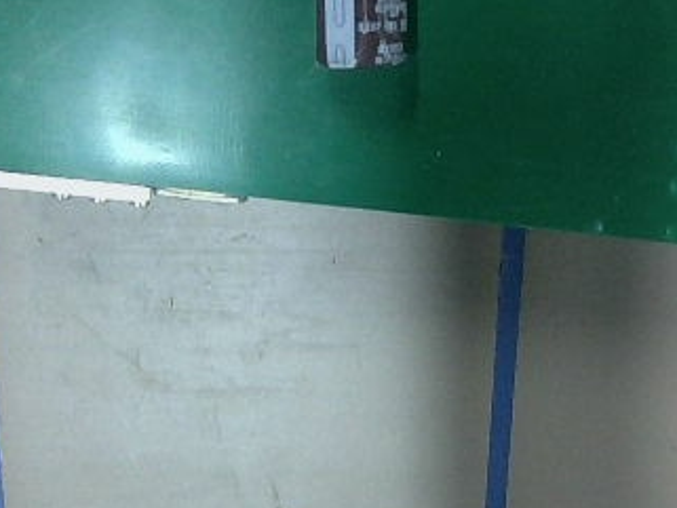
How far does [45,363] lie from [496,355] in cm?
20.9

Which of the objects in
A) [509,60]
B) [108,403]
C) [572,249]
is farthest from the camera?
[108,403]

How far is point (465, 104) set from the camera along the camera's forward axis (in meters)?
0.349

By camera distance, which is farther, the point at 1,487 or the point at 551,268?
the point at 1,487

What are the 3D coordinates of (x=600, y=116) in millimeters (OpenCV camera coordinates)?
(94, -49, 348)

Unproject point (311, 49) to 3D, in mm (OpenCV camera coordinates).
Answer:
(-10, -72, 345)

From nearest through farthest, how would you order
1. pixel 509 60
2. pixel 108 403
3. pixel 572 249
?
pixel 509 60 → pixel 572 249 → pixel 108 403

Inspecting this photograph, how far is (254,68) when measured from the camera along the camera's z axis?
13.69 inches

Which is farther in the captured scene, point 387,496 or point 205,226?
point 387,496

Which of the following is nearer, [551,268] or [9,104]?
[9,104]

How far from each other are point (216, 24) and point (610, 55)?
139mm

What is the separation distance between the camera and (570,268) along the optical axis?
1.416 feet

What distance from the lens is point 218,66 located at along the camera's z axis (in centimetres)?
34.8

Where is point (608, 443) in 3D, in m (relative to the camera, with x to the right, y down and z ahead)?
(0.126, 0.089, 0.454)

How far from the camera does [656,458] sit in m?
0.455

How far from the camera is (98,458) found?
0.467m

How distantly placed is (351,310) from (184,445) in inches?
4.12

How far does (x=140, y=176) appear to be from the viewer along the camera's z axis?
358mm

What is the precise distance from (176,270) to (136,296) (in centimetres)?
2.3

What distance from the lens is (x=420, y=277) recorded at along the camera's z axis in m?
0.436

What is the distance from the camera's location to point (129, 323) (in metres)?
0.448

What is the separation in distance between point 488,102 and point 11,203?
0.219m

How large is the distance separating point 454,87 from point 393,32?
3.0 centimetres
